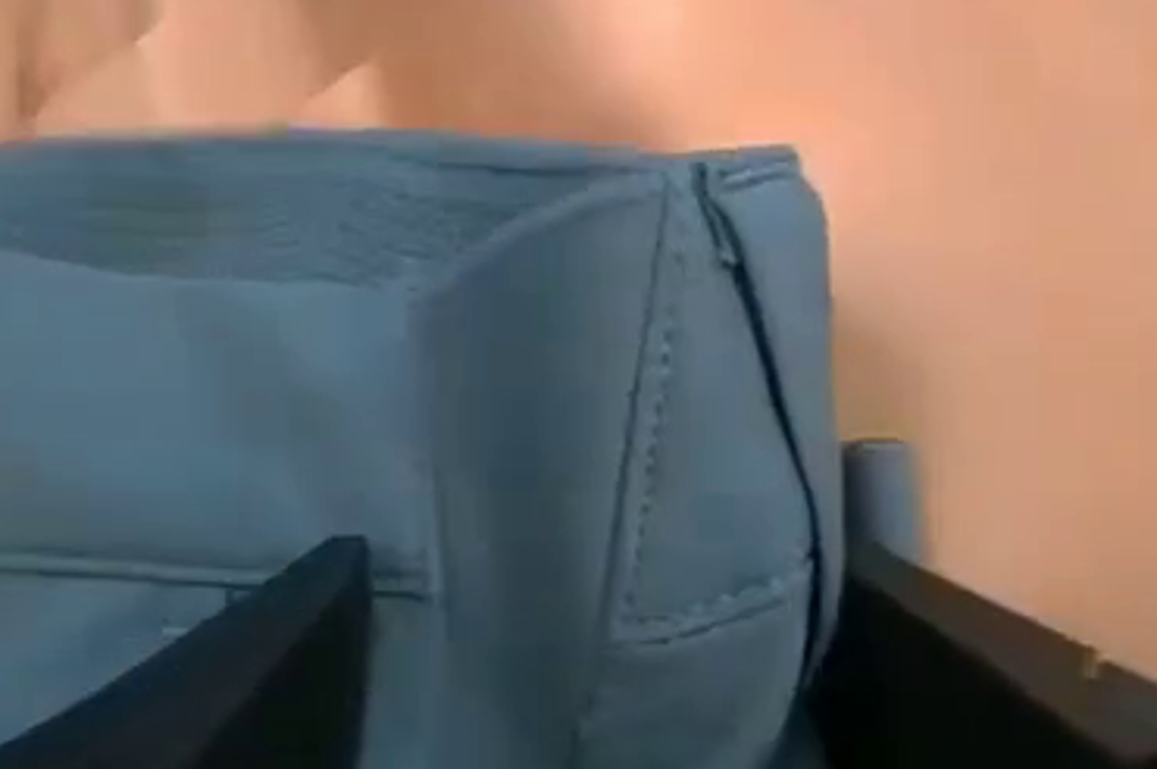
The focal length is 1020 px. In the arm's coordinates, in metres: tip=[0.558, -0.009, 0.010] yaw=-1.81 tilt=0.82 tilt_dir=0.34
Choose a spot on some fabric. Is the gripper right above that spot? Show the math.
Fabric: pixel (677, 467)
Going straight down, the gripper lands at: (603, 576)
Gap right in the picture ≈ 0.011 m
Gap up in the picture ≈ 0.009 m
Picture right, in the arm's axes = (cos(yaw), sin(yaw)) = (cos(-1.81), sin(-1.81)) = (-0.237, -0.972)
Picture up, in the arm's axes = (-sin(yaw), cos(yaw)) = (0.972, -0.237)
Move = gap right × picture right + gap up × picture up = 0.011 × (-0.237, -0.972) + 0.009 × (0.972, -0.237) = (0.006, -0.013) m
New position = tip + move = (0.558, -0.009) + (0.006, -0.013) = (0.564, -0.022) m
Length of the move = √(0.006² + (-0.013)²) = 0.014 m
Lined up (within 0.02 m)? 0.014 < 0.02, so yes
